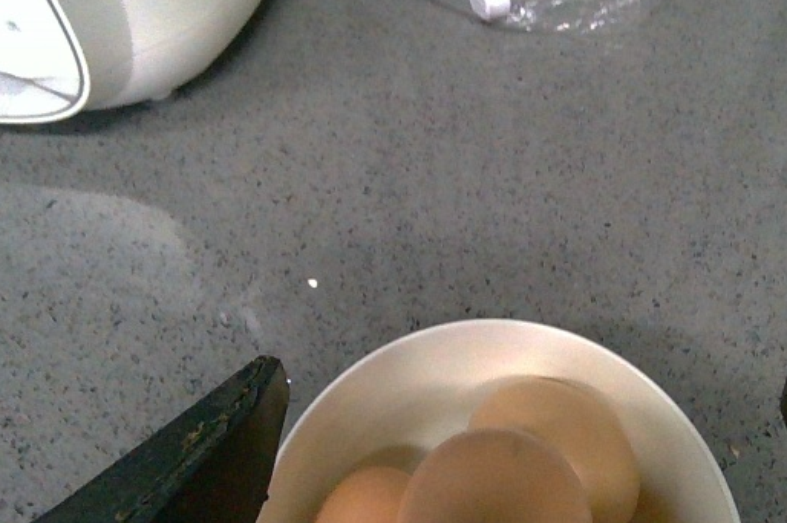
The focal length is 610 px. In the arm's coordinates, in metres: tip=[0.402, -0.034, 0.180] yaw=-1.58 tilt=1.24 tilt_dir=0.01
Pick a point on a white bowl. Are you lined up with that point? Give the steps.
White bowl: at (411, 393)
Going straight down, the gripper lands at: (522, 446)
Offset right in the image ≈ -0.030 m
Offset up in the image ≈ 0.036 m
Image right, in the arm's axes = (cos(yaw), sin(yaw)) = (cos(-1.58), sin(-1.58)) = (-0.009, -1.000)
Image up, in the arm's axes = (-sin(yaw), cos(yaw)) = (1.000, -0.009)
Move = offset right * image right + offset up * image up = -0.030 * (-0.009, -1.000) + 0.036 * (1.000, -0.009) = (0.036, 0.030) m
Target = tip + move = (0.402, -0.034) + (0.036, 0.030) = (0.438, -0.004) m
Distance to move = sqrt(0.036^2 + 0.030^2) = 0.047 m
Lined up (within 0.02 m)? 0.047 >= 0.02, so no
